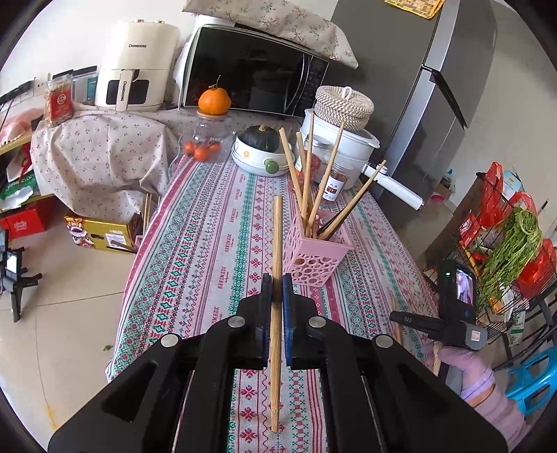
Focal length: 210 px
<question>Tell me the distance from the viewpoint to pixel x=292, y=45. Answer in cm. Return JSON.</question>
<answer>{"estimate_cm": 48.2}</answer>
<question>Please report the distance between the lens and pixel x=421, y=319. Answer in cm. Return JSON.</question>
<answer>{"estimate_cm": 20.1}</answer>
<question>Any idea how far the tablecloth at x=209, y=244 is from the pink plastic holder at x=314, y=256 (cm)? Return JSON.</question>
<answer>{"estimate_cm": 17.4}</answer>
